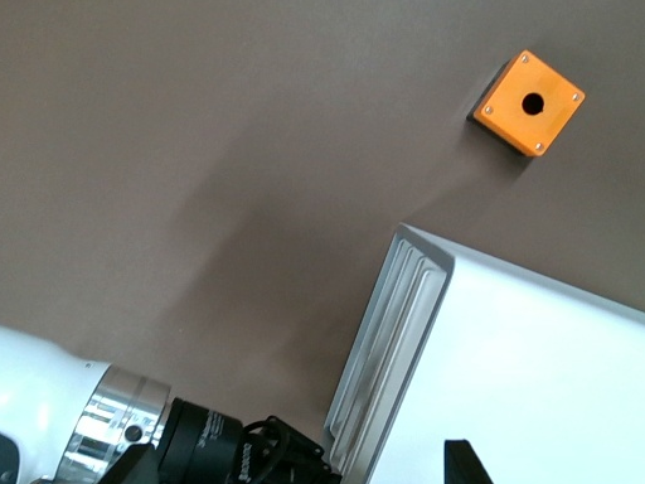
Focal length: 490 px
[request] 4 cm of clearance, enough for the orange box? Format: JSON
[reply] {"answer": false}
